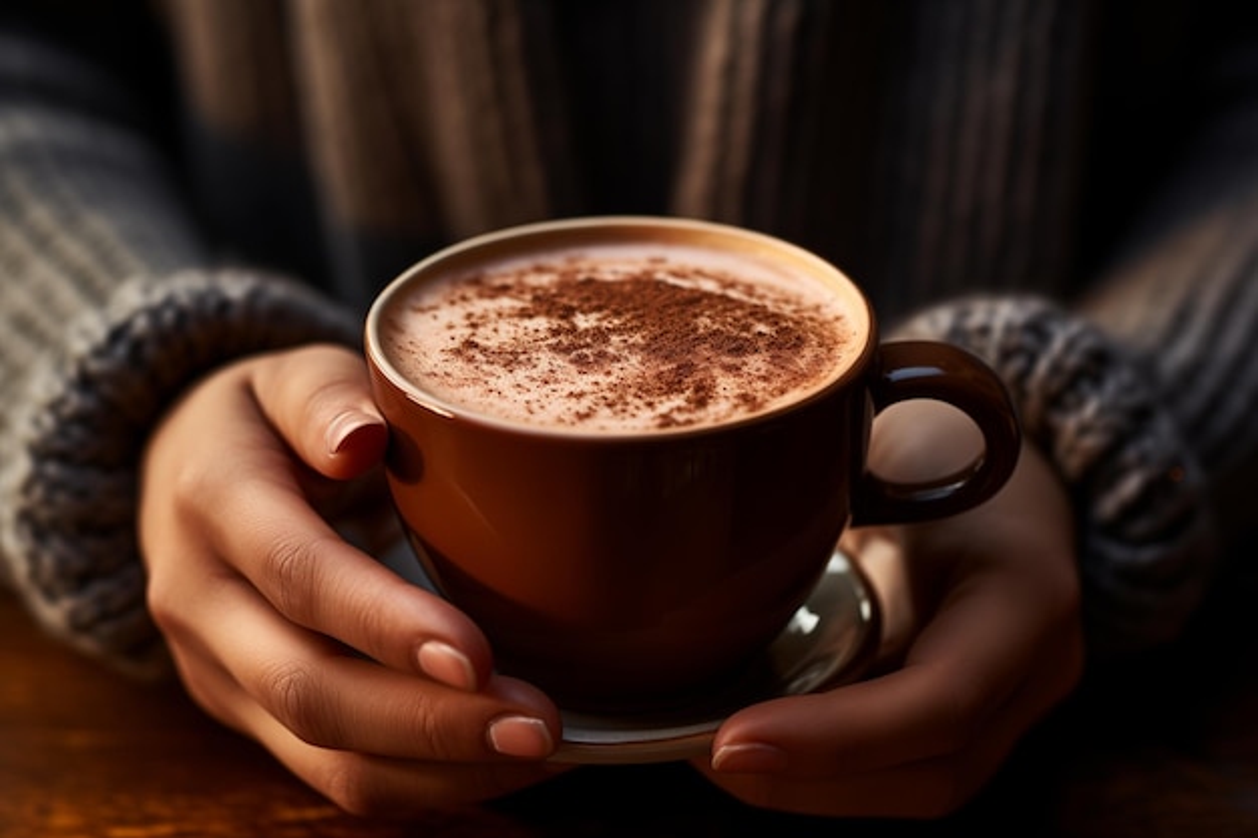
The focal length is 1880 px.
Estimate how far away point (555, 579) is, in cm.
36.1
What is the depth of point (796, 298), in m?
0.413
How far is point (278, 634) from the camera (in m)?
0.385
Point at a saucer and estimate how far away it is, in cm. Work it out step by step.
Location: (766, 678)
Opposite edges: (553, 754), (875, 630)
Size in the image = √((875 − 553)² + (754 − 630)²) = 345 px
True size ≈ 7.3 cm
Distance from the camera = focal length × true size ÷ size in the image = 1880 × 7.3 ÷ 345 = 39.8 cm
